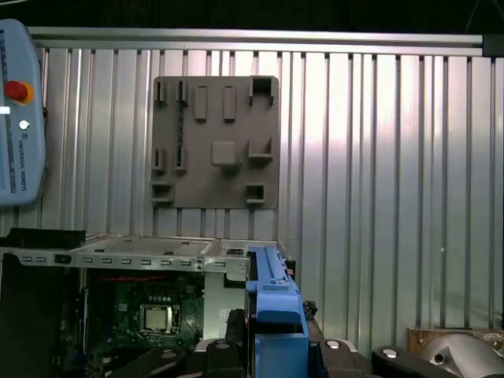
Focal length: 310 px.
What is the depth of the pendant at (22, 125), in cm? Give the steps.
Physical span ~ 28.3 cm
Opposite edges: (22, 24), (22, 205)
Span in pixels = 205 - 24 = 181 px
Depth = focal length * physical span / span in pixels = 310 * 28.3 / 181 = 48.5 cm
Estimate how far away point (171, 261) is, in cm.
34.2
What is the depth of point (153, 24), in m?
1.33
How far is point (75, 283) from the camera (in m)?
0.49
